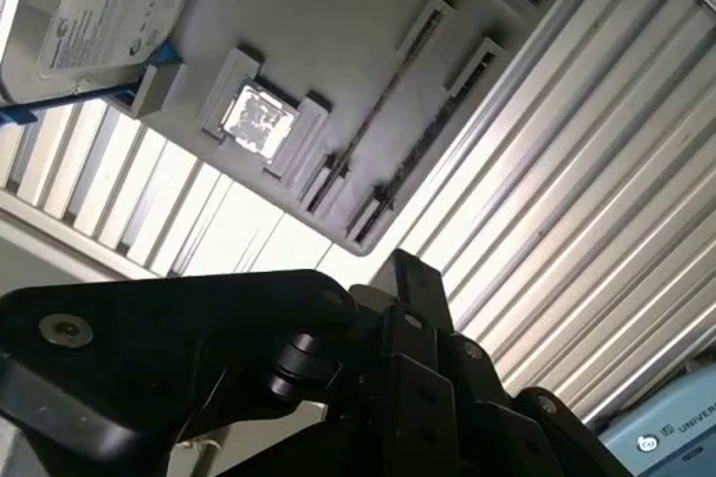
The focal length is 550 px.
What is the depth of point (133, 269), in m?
0.396
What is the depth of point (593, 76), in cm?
32.7
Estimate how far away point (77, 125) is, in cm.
34.7
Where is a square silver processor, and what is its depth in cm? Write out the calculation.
Position in the image: (258, 121)
Opposite edges: (232, 104), (284, 138)
Size in pixels = sqrt((284 - 232)**2 + (138 - 104)**2) = 62 px
Real size ~ 3.6 cm
Distance = focal length * real size / size in pixels = 550 * 3.6 / 62 = 31.9 cm
